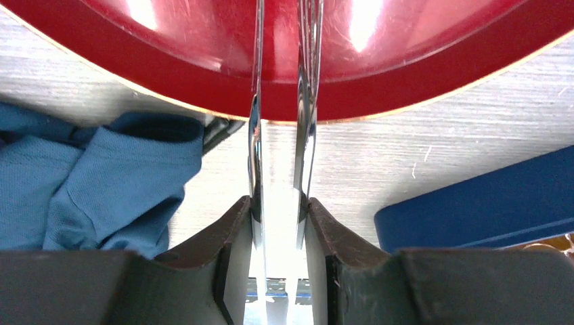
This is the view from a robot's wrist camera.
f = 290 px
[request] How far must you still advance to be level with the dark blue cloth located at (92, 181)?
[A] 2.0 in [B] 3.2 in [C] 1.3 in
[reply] [C] 1.3 in
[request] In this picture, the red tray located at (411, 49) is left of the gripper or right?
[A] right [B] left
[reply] [A] right
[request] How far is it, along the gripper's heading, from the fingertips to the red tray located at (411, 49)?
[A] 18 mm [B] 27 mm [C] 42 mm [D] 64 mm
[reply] [D] 64 mm
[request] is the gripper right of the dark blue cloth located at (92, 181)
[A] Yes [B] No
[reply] [A] Yes
